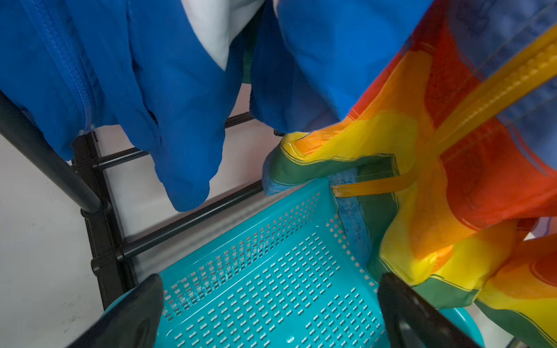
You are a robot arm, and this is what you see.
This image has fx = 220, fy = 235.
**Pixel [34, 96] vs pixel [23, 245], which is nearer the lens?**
Pixel [34, 96].

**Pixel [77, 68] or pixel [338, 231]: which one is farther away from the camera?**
Pixel [338, 231].

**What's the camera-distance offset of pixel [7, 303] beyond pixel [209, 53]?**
16.2 cm.

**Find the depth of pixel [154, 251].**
33.2 cm.

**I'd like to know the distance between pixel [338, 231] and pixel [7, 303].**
46.0 cm.

